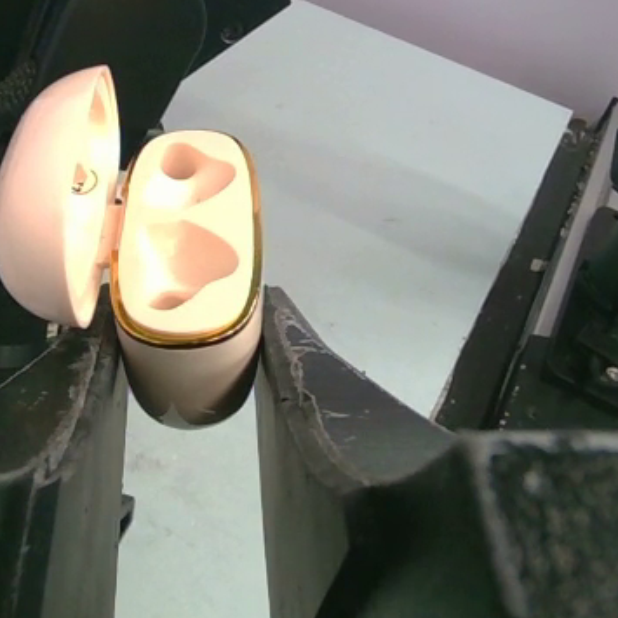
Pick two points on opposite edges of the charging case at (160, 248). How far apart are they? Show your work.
True size ≈ 4.6 cm
Opposite edges: (18, 127), (260, 334)
Apparent size = √((260 - 18)² + (334 - 127)²) = 318 px
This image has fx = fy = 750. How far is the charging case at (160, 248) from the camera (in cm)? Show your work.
Distance from the camera = focal length × true size / apparent size = 750 × 4.6 / 318 = 10.8 cm
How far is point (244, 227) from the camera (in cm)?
11.5
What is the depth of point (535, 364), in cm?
43.7
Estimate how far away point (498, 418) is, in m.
0.40
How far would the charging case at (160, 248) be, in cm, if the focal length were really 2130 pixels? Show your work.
Distance from the camera = focal length × true size / apparent size = 2130 × 4.6 / 318 = 30.8 cm
